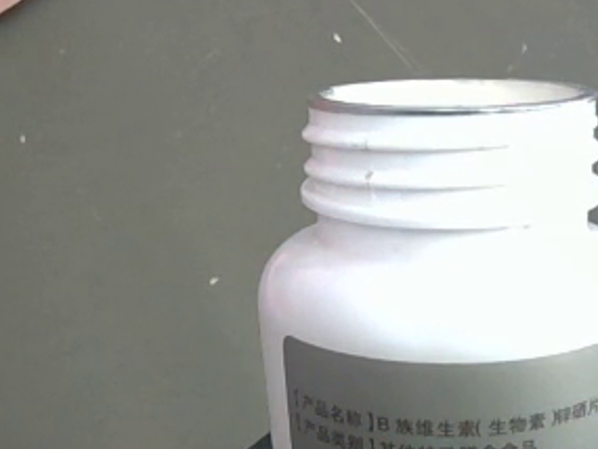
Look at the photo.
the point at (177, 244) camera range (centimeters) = 39.5
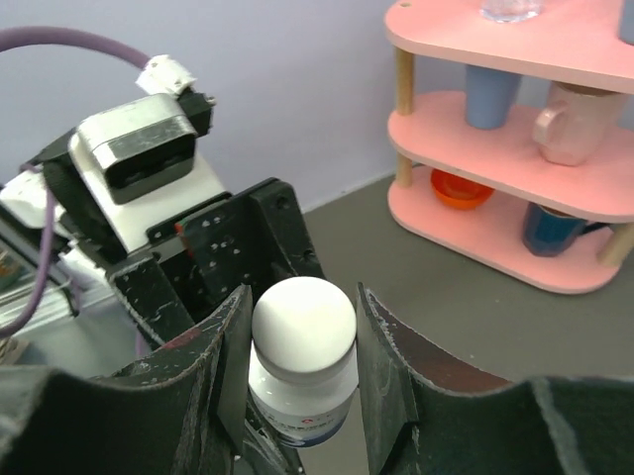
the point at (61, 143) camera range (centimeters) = 22.2
